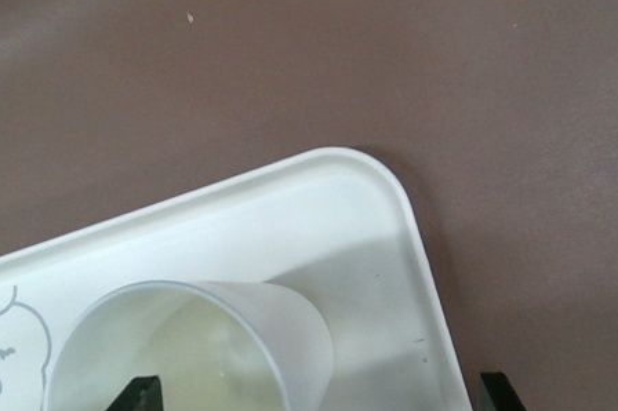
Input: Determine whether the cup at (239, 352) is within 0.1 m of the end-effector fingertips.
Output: yes
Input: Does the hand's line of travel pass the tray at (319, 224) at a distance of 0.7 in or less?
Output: no
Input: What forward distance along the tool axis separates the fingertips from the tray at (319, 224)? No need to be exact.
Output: about 7 cm
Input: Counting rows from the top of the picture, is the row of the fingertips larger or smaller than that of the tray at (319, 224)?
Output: larger
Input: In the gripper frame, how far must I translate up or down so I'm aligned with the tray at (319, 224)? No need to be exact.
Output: up 4 cm
